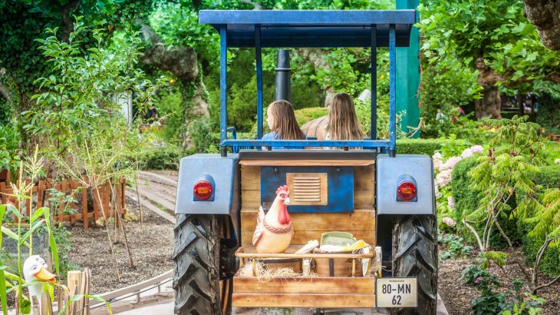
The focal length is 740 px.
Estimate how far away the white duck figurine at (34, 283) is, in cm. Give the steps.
Endpoints: (39, 255), (39, 305)
True size ≈ 26.5 cm
Size in the image = 305 − 255 = 50 px
Depth = focal length × true size ÷ size in the image = 740 × 26.5 ÷ 50 = 392.2 cm
